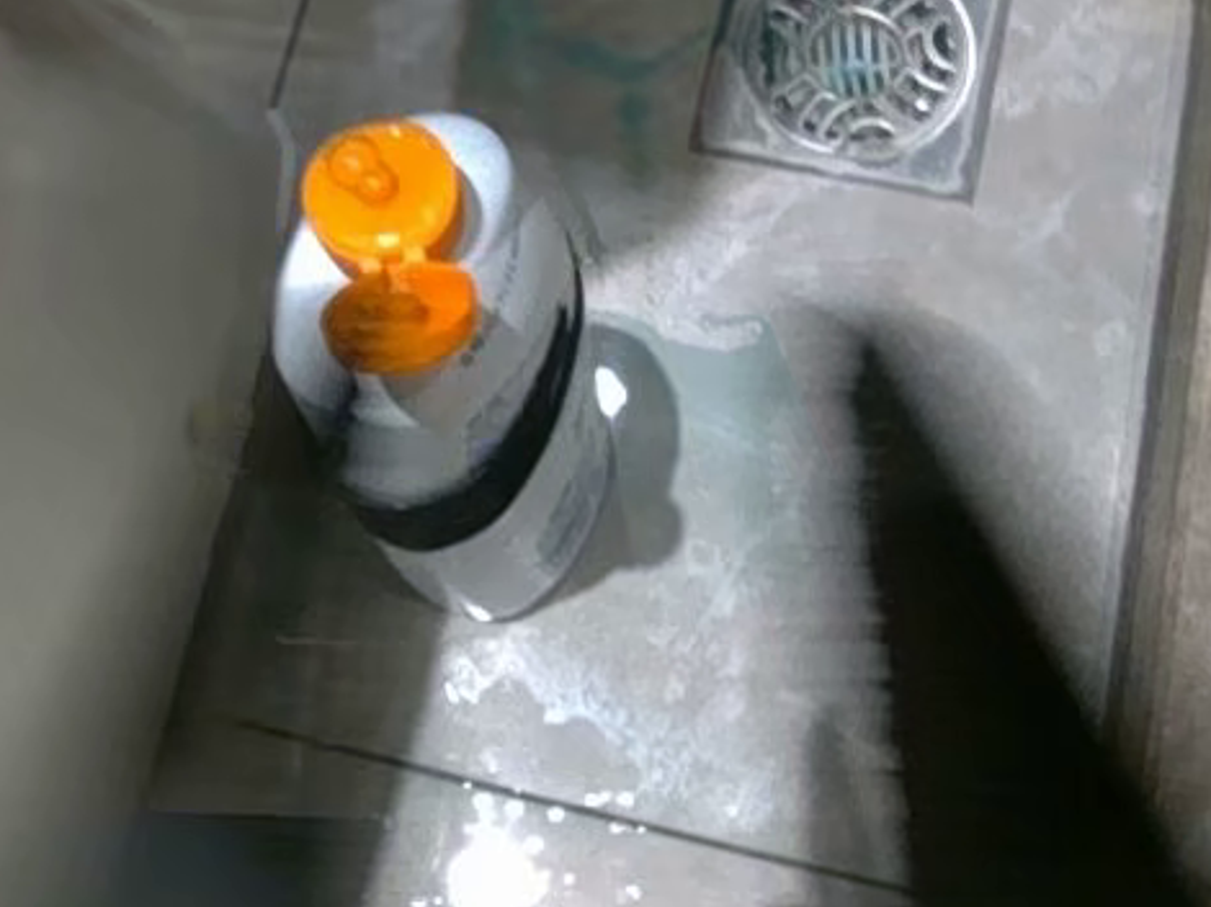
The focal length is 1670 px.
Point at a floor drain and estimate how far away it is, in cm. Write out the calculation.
Pixel: (846, 78)
Endpoints: (727, 30), (986, 72)
Size in pixels = sqrt((986 - 727)**2 + (72 - 30)**2) = 262 px
Real size ~ 9.4 cm
Depth = focal length * real size / size in pixels = 1670 * 9.4 / 262 = 59.9 cm
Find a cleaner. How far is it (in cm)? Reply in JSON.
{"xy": [434, 310], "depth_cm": 32.3}
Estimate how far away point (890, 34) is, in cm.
60.5
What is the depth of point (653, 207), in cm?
59.9
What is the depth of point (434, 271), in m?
0.325
